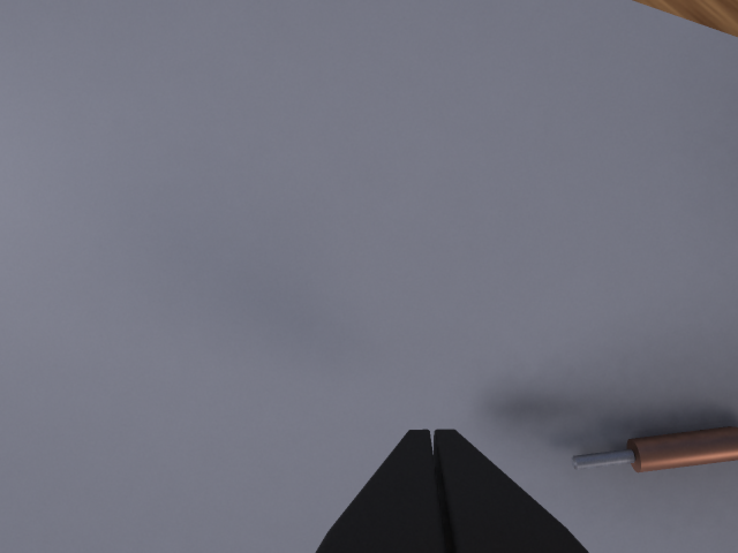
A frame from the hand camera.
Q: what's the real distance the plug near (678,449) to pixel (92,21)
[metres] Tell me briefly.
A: The Euclidean distance from the plug near (678,449) to pixel (92,21) measures 0.191 m.
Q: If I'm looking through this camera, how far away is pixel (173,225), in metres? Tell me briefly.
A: Relative to the camera, pixel (173,225) sits at a depth of 0.145 m.
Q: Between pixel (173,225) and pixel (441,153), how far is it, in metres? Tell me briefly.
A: The real-world distance between pixel (441,153) and pixel (173,225) is approximately 0.073 m.
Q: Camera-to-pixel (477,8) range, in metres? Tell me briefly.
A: Pixel (477,8) sits 0.130 m from the camera.
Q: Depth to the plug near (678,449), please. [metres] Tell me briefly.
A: From where the picture was taken, the plug near (678,449) is about 0.147 m away.
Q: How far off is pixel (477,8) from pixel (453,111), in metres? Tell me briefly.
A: distance from pixel (453,111) to pixel (477,8) is roughly 0.025 m
